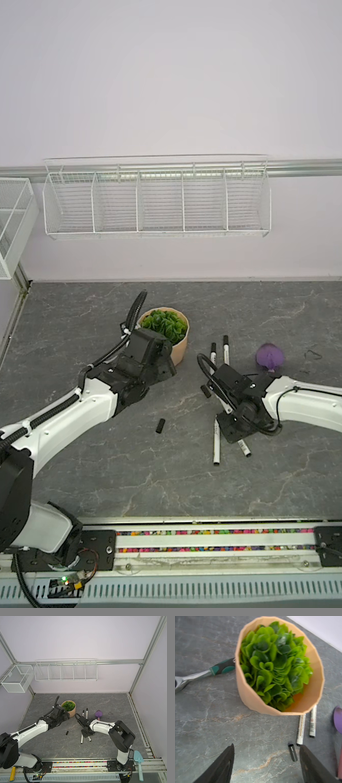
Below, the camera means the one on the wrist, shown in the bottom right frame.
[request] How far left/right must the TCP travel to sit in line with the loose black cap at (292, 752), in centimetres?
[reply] 7.1 cm to the right
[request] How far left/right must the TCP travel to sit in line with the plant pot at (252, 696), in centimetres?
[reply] 1.3 cm to the left
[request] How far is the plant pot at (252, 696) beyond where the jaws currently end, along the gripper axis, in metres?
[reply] Approx. 0.038 m
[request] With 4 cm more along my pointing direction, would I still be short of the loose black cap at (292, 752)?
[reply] Yep
